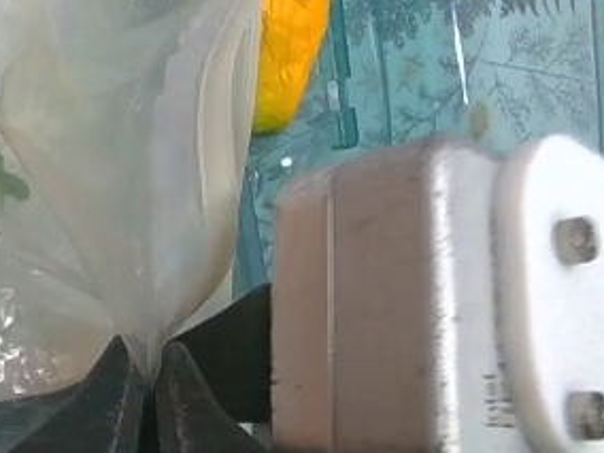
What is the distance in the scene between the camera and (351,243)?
10.0 cm

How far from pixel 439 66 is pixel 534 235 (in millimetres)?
395

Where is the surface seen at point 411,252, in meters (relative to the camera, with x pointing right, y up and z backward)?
(0.011, -0.003, -0.093)

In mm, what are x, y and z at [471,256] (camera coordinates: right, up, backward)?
(17, -3, -92)

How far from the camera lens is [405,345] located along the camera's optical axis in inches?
3.61

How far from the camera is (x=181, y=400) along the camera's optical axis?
0.107m

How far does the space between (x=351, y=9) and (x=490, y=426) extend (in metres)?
0.359

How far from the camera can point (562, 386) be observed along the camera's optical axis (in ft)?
0.304

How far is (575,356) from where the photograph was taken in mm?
95

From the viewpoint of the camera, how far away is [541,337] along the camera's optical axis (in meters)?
0.091

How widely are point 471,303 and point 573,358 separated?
0.014 metres

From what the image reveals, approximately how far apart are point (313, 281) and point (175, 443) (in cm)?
2.7

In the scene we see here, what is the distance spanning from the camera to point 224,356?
15.4 centimetres

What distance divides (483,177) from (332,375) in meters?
0.028

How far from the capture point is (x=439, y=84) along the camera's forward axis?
1.562 feet

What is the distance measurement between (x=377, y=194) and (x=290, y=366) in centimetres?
2.4

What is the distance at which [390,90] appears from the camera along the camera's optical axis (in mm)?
447

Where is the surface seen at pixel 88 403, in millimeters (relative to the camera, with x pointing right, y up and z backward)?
(-28, -23, -105)
